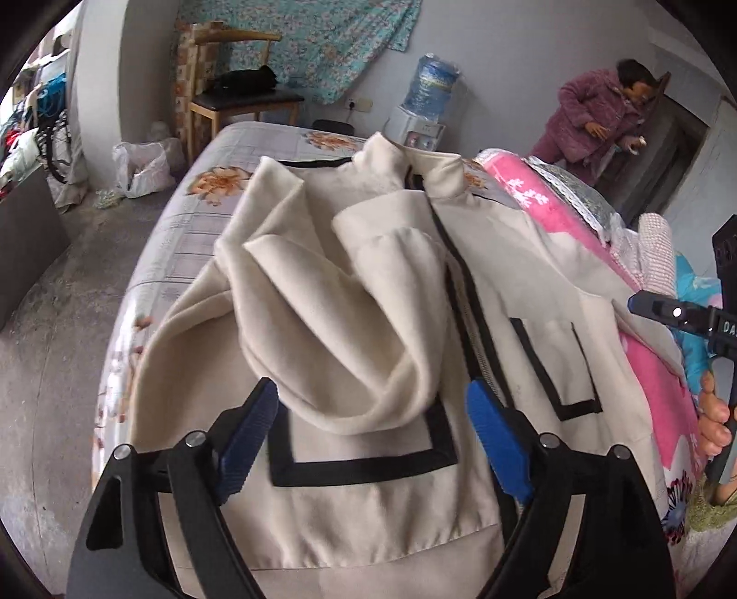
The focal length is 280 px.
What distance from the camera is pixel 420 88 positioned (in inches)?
48.24

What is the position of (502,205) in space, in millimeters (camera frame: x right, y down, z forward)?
(229, -179, 424)

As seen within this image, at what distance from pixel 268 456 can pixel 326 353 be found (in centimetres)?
7.4

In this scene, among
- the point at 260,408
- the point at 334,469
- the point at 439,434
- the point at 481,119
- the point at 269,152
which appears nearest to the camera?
the point at 260,408

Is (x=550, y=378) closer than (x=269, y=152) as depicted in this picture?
Yes

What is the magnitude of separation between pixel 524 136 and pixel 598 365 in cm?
221.3

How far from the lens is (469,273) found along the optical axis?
289 mm

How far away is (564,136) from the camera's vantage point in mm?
1078

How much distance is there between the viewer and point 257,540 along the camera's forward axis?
0.104 metres

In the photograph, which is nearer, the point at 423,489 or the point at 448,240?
the point at 423,489

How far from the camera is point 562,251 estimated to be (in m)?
0.376

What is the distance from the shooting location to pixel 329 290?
7.08 inches

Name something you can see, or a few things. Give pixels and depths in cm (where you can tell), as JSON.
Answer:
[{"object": "water dispenser", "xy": [433, 88]}, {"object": "floral sheet", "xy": [194, 217], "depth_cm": 23.9}, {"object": "cream jacket", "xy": [507, 277], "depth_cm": 31.3}]

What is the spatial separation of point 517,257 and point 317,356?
0.313 metres

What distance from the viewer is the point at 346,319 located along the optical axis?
0.176 metres

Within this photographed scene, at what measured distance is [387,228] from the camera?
0.237 m

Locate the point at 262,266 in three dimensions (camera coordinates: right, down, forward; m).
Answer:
(-0.072, -0.030, 0.180)

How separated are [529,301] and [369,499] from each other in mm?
274
